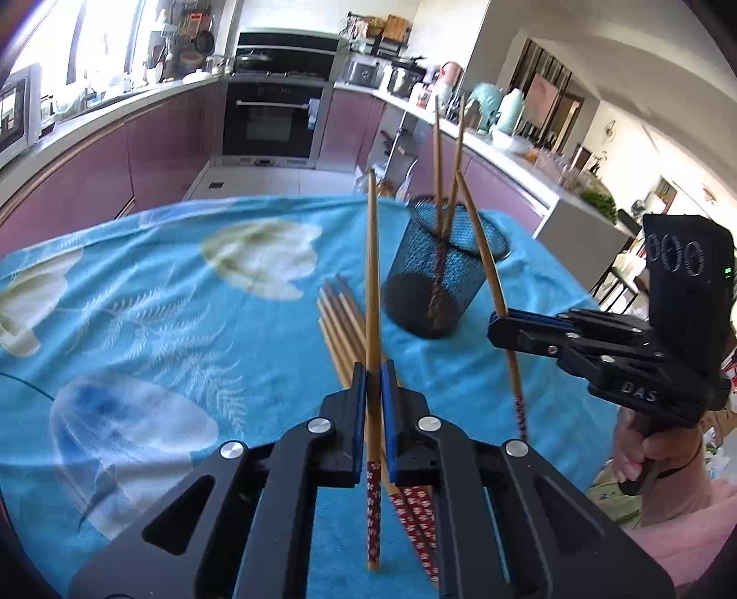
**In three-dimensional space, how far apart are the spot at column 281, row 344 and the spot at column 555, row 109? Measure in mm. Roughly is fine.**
Straight-line distance, the spot at column 281, row 344 to the spot at column 555, row 109: 4608 mm.

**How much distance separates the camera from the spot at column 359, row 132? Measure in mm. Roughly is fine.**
The distance from the camera to the spot at column 359, row 132 is 2074 mm.

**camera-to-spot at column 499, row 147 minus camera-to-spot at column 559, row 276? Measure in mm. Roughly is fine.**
The depth gap between the spot at column 559, row 276 and the farther spot at column 499, row 147 is 473 mm.

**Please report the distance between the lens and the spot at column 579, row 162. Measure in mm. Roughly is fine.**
The spot at column 579, row 162 lies at roughly 891 mm from the camera.

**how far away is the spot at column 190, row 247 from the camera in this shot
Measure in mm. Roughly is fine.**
Seen from the camera, the spot at column 190, row 247 lies at a depth of 245 mm.

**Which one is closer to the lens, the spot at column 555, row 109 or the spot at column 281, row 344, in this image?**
Of the spot at column 555, row 109 and the spot at column 281, row 344, the one in front from the camera's view is the spot at column 281, row 344.

